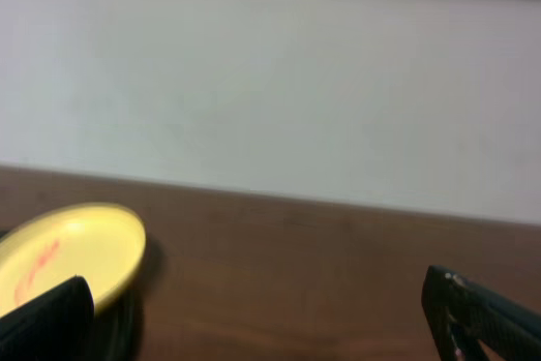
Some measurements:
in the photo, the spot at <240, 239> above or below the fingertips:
Above
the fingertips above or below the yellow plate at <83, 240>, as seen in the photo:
Below
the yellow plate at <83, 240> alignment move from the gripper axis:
Left by 0.209 m and down by 0.177 m
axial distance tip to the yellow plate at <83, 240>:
0.276 m
